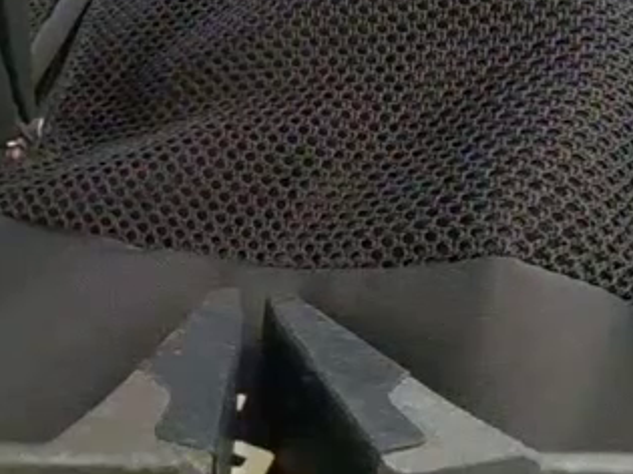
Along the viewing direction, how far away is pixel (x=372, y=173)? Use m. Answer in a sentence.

The camera is 0.133 meters from pixel (x=372, y=173).

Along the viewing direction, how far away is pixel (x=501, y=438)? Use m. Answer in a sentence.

The camera is 0.065 meters from pixel (x=501, y=438).

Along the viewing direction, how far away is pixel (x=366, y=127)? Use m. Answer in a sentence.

The camera is 0.137 meters from pixel (x=366, y=127).

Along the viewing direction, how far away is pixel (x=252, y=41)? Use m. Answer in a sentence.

The camera is 0.149 meters from pixel (x=252, y=41).

